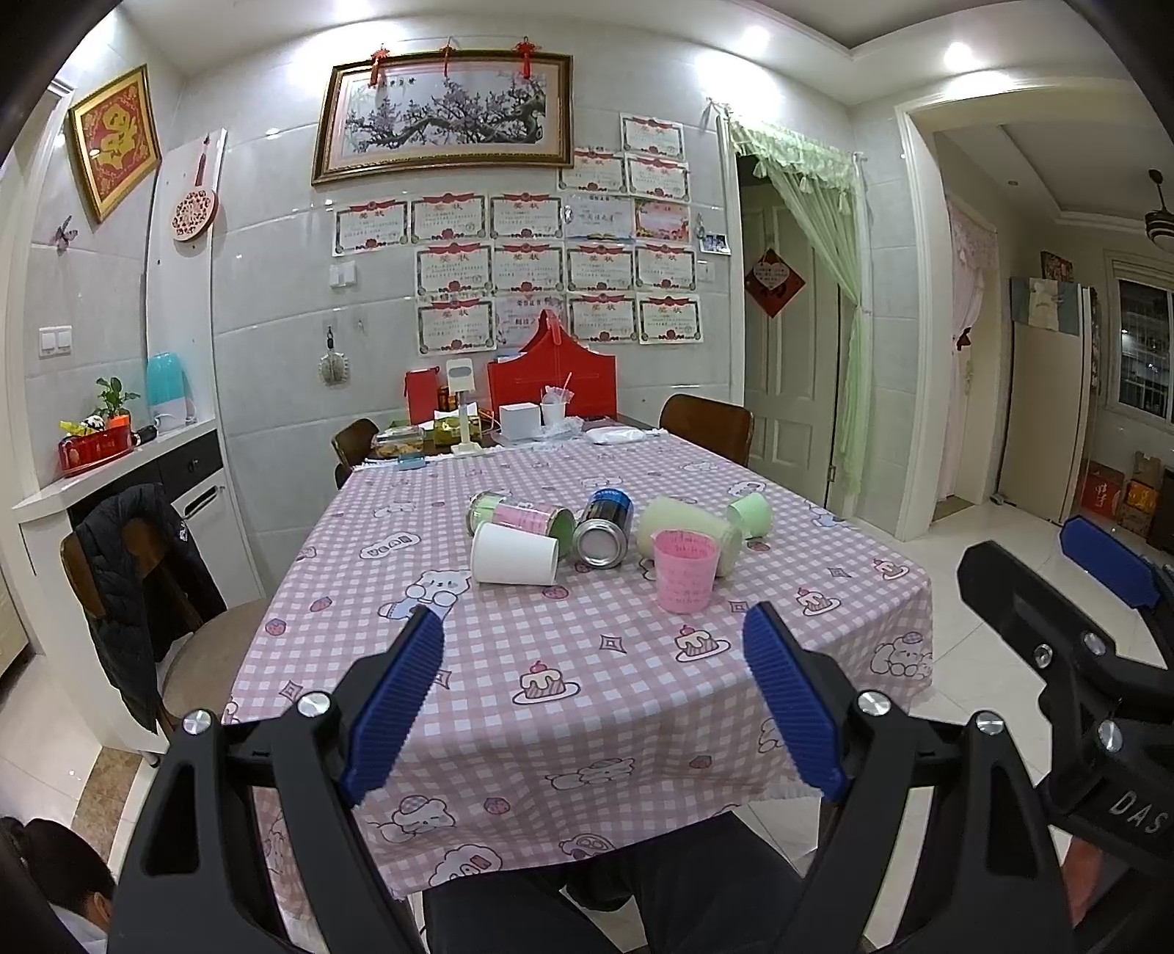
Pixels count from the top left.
Which way does the doorway travel if it's shoved inward, toward the photo's middle, right or left? -> left
Moving the center of a region of interest from the doorway over to the green-and-pink can at (522, 518), is the horizontal move to the left or right? -> left
A person facing the same way as the camera: which side of the small green cup at (750, 514) is the green-and-pink can at (522, 518) on for them, left or right? -> left
First claim: the green-and-pink can at (522, 518) is nearer the camera than the doorway. Second claim: the doorway is nearer the camera than the green-and-pink can at (522, 518). Which is true, the second claim or the first claim? -> the first claim
Does the doorway fail to be nearer the camera than the cream cup at (690, 519)? -> yes
